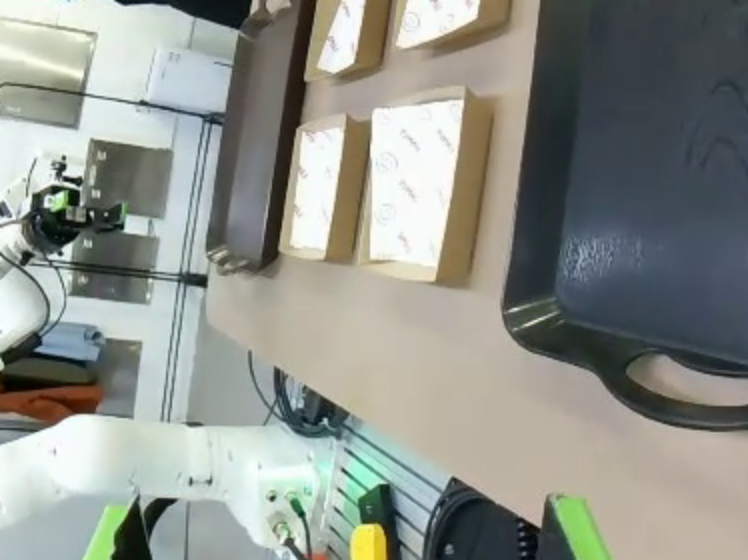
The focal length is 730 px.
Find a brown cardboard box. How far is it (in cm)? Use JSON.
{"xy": [319, 213], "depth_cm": 73.9}
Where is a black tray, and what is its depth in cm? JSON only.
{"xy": [267, 93], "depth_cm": 93.9}
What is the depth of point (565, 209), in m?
0.424
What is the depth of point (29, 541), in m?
3.753
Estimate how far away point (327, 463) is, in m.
1.010
